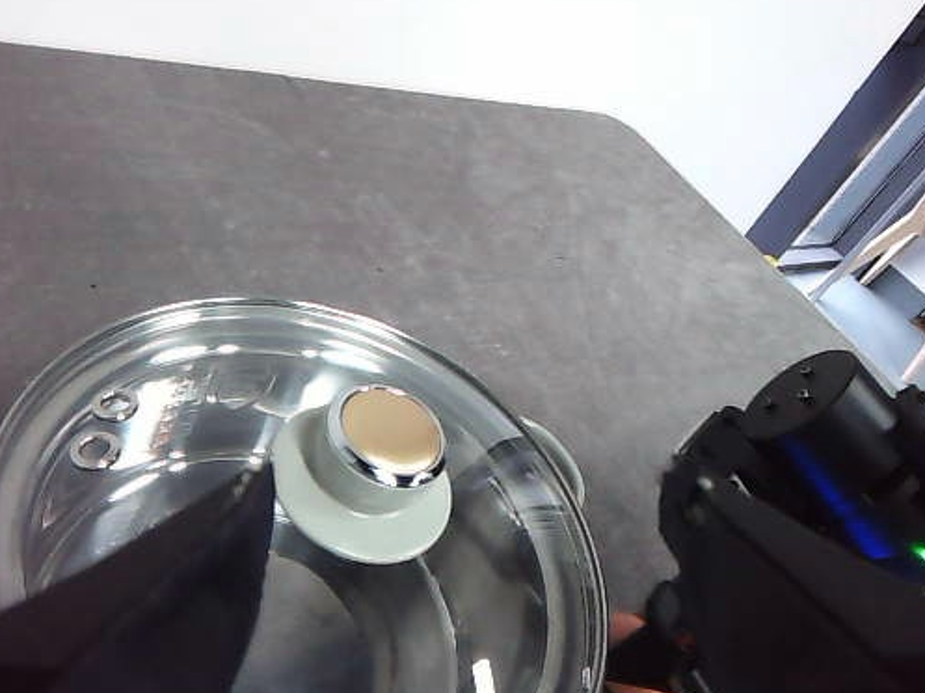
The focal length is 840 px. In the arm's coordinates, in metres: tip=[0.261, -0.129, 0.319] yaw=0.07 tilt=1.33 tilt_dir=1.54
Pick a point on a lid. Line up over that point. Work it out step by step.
Lid: at (293, 485)
Spot straight below the gripper: below the image
Error right in the image ≈ -0.009 m
Error up in the image ≈ 0.111 m
Image right, in the arm's axes = (cos(yaw), sin(yaw)) = (cos(0.07), sin(0.07)) = (0.998, 0.070)
Image up, in the arm's axes = (-sin(yaw), cos(yaw)) = (-0.070, 0.998)
Move = error right · image right + error up · image up = -0.009 · (0.998, 0.070) + 0.111 · (-0.070, 0.998) = (-0.017, 0.110) m
New position = tip + move = (0.261, -0.129) + (-0.017, 0.110) = (0.244, -0.019) m
Length of the move = √((-0.017)² + 0.110²) = 0.111 m
Lined up already (within 0.02 m)? 0.111 ≥ 0.02, so no
